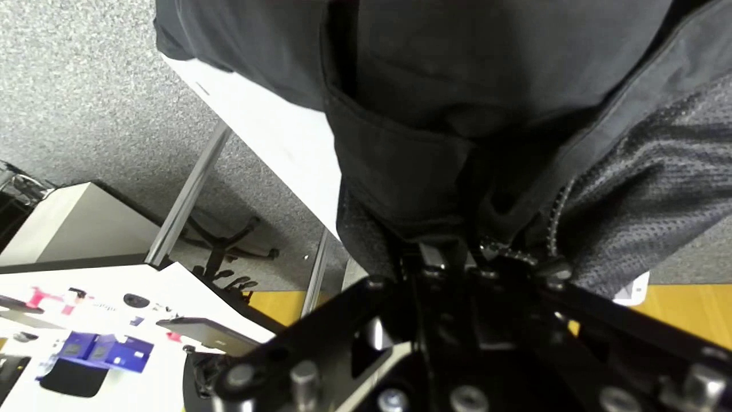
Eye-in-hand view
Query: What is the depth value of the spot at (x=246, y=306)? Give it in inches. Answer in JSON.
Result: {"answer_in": 47.5}
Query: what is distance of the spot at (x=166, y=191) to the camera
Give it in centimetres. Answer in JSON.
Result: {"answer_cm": 207.0}
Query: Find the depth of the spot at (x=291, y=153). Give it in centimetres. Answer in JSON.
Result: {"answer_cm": 47.1}
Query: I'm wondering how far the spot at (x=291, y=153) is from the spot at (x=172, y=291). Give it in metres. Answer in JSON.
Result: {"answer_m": 0.776}
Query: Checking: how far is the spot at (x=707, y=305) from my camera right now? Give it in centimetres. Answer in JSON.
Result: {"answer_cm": 186.0}
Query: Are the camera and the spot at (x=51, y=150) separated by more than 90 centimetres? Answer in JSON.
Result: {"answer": true}
